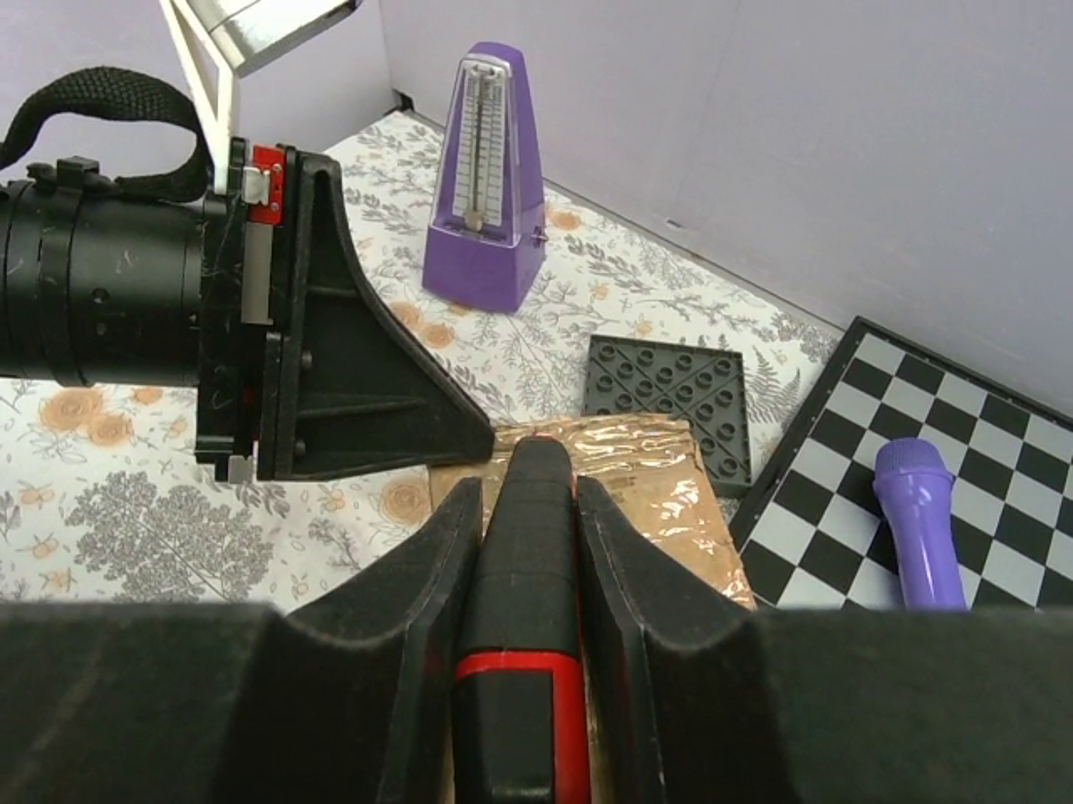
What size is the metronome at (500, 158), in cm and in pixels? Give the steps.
Physical size ≈ 20.8 cm
Opposite edges: (475, 307), (519, 51)
Size in pixels = √((519 - 475)² + (307 - 51)²) = 260 px
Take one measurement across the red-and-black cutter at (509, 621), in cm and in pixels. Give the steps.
Physical size ≈ 1.7 cm
Opposite edges: (463, 624), (577, 619)
Size in pixels = √((577 - 463)² + (624 - 619)²) = 114 px
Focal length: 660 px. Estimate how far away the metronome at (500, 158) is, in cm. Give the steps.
Depth = focal length · physical size / size in pixels = 660 · 20.8 / 260 = 52.8 cm
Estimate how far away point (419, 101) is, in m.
0.804
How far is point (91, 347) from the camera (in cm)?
18.0
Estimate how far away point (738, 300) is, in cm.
62.4
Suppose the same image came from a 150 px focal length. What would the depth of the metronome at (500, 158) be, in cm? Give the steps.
Depth = focal length · physical size / size in pixels = 150 · 20.8 / 260 = 12.0 cm
